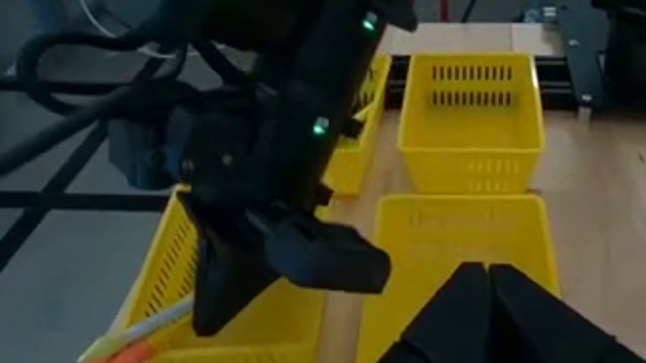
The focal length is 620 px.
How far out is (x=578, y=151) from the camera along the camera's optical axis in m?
0.518

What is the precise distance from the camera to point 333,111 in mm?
320

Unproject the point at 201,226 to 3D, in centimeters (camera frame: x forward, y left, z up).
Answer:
(34.8, 6.3, -2.4)

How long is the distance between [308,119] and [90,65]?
2.460 meters

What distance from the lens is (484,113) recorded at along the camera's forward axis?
0.575m

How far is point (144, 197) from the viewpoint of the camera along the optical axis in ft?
6.210

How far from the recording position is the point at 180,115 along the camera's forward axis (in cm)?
29.0

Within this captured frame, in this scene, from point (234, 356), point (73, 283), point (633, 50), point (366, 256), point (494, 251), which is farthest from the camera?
point (73, 283)

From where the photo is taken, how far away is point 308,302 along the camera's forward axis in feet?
1.414

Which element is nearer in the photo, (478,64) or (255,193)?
(255,193)

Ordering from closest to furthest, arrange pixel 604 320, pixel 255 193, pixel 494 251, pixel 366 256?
pixel 366 256
pixel 255 193
pixel 604 320
pixel 494 251

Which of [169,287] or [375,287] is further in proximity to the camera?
[169,287]

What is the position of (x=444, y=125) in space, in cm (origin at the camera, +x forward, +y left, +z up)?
(57.0, -11.4, 5.3)

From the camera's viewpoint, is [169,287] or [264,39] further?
[169,287]

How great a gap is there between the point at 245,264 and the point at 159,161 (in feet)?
0.253

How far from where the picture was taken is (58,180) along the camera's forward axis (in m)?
2.020

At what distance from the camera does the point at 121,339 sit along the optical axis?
36.3 cm

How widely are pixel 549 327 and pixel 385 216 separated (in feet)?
1.114

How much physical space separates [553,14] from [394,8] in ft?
1.447

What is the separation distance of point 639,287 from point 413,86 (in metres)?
0.257

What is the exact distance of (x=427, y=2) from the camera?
2.551 m

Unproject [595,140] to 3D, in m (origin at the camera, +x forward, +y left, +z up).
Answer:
(0.526, -0.245, 0.038)

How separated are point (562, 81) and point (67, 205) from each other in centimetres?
164.3
